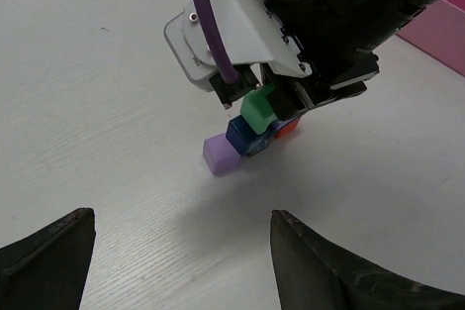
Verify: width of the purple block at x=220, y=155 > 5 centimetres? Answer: No
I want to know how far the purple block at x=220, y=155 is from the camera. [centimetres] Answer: 40 centimetres
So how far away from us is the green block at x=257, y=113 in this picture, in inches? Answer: 14 inches
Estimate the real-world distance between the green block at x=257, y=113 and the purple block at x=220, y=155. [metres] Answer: 0.07 metres
